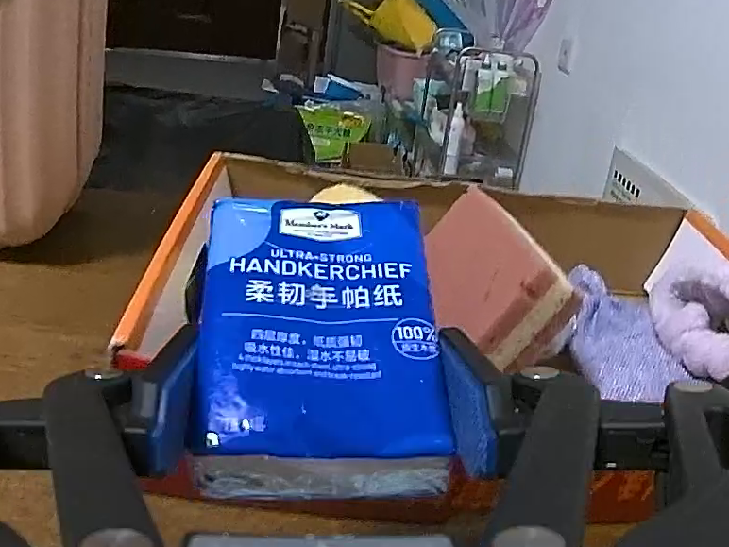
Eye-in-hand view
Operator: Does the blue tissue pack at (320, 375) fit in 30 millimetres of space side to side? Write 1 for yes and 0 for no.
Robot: 0
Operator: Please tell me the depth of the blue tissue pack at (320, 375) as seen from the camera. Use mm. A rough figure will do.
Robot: around 133 millimetres
